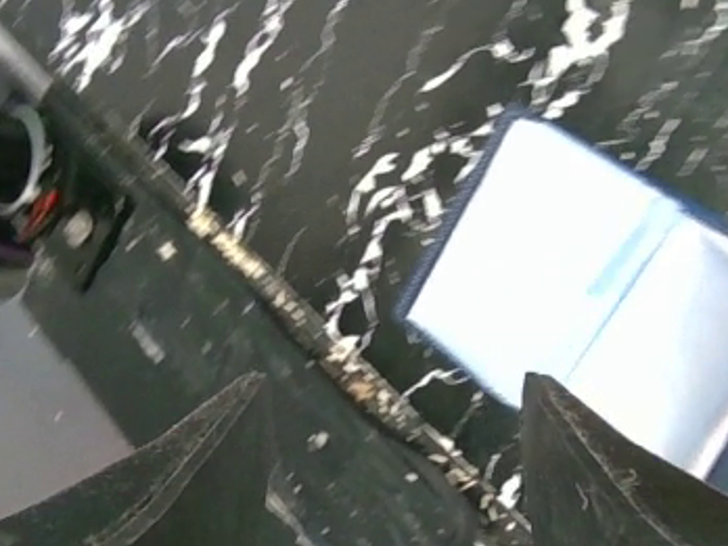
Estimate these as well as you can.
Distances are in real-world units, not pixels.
distance from point 540,151 to point 155,189 ... 9.5 inches
nearest to cam (point 155,189|point 680,396) ... Point 680,396
camera-to-point 503,91 distance ... 13.4 inches
closer: point 540,151 or point 264,247 ... Point 540,151
point 503,91 distance from point 680,396 ... 5.7 inches
camera-to-point 540,36 distance ... 13.0 inches
camera depth of point 385,206 ... 14.6 inches
